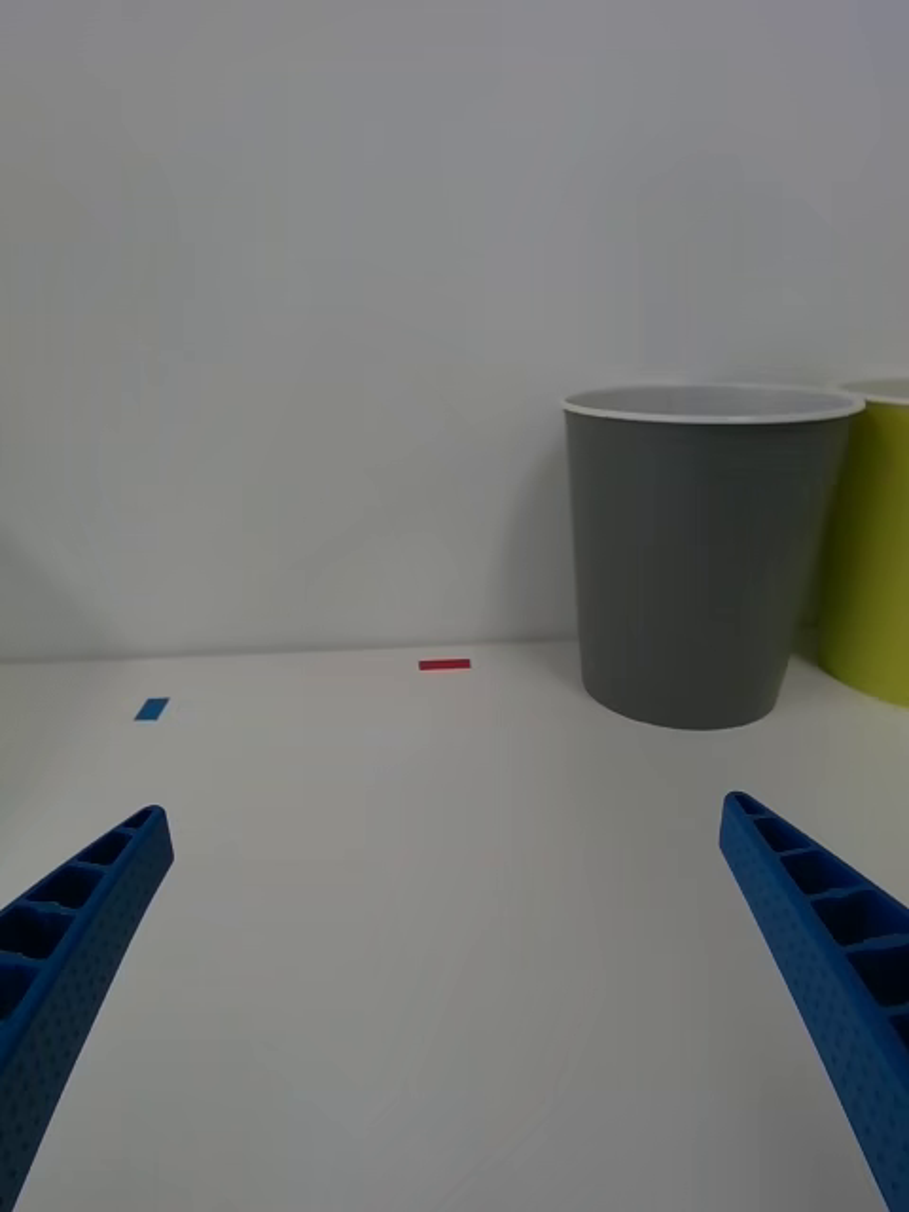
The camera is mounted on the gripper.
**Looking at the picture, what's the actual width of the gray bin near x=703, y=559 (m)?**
About 0.165 meters across.

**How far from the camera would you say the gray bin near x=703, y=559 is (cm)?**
I'd say 47.7 centimeters.

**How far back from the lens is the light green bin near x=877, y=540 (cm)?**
53.8 centimeters, roughly.

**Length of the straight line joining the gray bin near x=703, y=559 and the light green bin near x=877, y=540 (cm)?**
Best guess: 16.2 centimeters.

